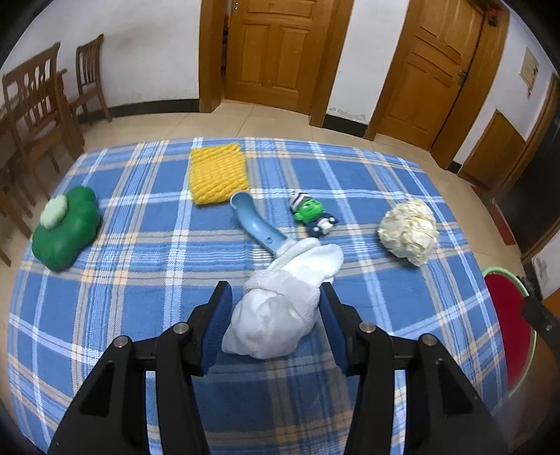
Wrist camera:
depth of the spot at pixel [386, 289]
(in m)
Estimated at 0.155 m.
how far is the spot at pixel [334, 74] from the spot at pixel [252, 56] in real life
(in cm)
It's about 69.7 cm.
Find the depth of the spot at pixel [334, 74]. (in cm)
114.4 cm.
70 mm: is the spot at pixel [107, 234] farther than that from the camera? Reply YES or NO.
YES
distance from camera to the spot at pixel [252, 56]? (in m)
It's roughly 1.302 m from the lens.
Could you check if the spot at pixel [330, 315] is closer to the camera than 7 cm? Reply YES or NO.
NO
